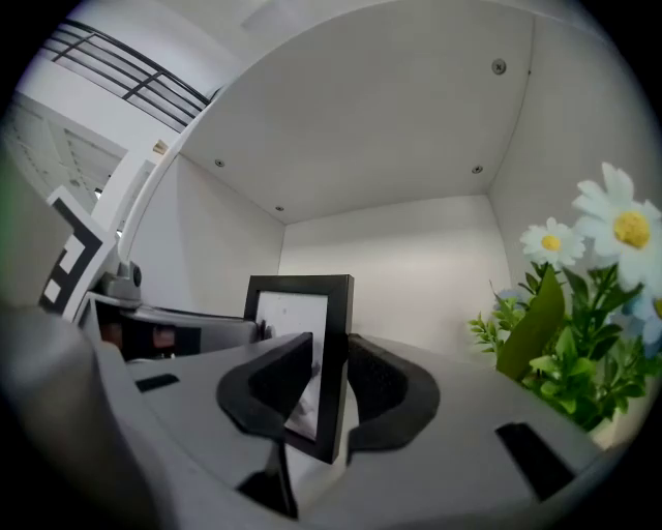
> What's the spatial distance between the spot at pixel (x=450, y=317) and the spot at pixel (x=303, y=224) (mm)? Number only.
296
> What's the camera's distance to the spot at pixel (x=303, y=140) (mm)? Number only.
145
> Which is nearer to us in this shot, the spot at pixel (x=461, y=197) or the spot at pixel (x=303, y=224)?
spot at pixel (x=461, y=197)
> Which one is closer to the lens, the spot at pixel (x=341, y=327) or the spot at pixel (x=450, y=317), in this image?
spot at pixel (x=341, y=327)
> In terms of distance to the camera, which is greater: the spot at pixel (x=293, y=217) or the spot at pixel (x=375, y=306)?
spot at pixel (x=293, y=217)
